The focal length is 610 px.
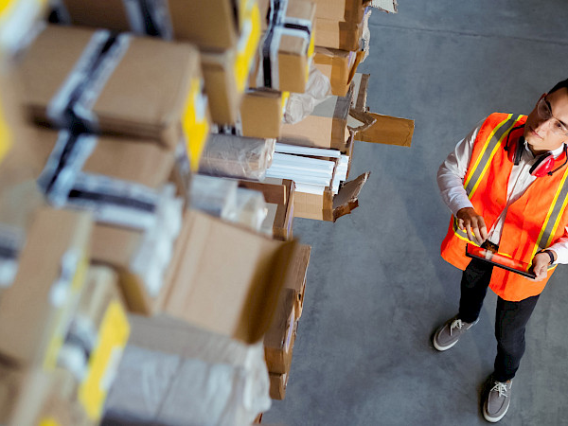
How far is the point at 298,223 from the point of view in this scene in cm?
444

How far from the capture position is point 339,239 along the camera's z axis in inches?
170

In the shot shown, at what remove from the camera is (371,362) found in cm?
377

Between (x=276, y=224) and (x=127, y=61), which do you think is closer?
(x=127, y=61)

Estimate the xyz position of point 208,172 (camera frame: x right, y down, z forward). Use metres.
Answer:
(-0.34, -0.18, 2.73)

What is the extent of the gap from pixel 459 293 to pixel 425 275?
0.25 m

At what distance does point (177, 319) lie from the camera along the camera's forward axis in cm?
167

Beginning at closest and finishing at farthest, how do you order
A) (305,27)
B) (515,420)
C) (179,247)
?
(179,247)
(305,27)
(515,420)

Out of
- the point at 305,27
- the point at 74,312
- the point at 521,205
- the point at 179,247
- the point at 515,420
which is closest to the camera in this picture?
the point at 74,312

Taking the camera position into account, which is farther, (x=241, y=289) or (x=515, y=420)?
(x=515, y=420)

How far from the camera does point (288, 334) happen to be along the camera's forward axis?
2.64 m

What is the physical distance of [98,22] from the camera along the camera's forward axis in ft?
4.86

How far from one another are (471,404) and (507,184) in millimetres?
1568

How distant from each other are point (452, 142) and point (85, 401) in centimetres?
409

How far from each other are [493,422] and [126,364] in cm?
256

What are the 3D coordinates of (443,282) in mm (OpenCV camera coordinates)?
(1082, 472, 4108)

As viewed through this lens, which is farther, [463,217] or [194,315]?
[463,217]

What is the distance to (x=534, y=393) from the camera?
3.64 m

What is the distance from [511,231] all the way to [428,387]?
137 cm

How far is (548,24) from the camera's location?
18.9 feet

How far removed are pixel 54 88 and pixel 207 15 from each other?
1.25ft

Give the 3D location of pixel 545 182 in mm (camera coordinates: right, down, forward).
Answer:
(1109, -130, 2563)

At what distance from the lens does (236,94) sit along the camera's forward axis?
1.64 m
